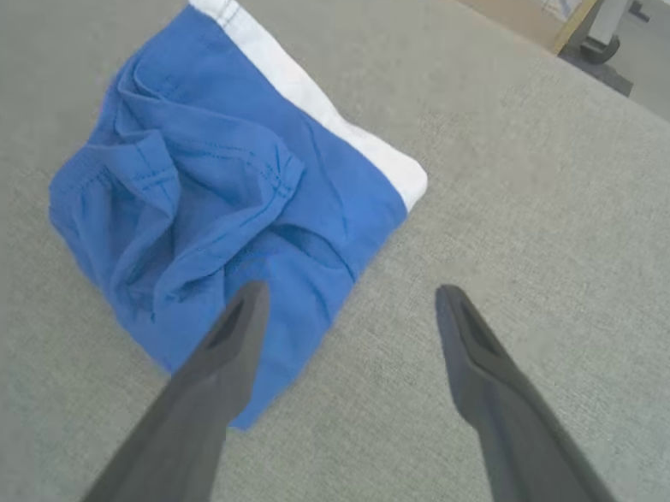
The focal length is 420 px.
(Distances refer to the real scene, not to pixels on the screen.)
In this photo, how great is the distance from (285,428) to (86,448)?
9.7cm

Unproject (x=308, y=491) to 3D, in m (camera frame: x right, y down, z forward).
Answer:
(-0.013, 0.115, 0.201)

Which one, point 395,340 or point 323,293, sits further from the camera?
point 395,340

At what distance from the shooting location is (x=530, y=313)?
0.238 m

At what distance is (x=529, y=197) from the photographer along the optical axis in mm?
265

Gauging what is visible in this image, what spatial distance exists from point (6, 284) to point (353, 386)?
19.1 centimetres

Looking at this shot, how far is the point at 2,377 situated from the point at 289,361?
150 millimetres

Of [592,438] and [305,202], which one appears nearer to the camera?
[305,202]

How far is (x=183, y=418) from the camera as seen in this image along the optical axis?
0.066 meters

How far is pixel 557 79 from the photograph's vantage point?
0.317 meters

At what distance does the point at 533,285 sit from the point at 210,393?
0.719ft

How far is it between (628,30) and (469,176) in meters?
0.882

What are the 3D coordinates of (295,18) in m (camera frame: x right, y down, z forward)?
(-0.028, -0.165, 0.299)

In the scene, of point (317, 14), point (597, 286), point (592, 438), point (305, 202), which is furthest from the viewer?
point (317, 14)

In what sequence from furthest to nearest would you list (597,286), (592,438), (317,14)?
(317,14)
(597,286)
(592,438)

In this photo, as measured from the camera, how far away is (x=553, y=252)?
0.253 meters

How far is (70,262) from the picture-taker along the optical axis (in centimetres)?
22.5

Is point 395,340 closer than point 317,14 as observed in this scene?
Yes

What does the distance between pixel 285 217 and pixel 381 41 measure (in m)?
0.181

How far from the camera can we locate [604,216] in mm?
269

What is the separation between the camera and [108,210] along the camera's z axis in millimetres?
187

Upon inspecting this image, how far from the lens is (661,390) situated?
0.231 metres

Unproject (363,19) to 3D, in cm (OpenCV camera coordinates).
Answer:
(2.1, -16.9, 30.8)
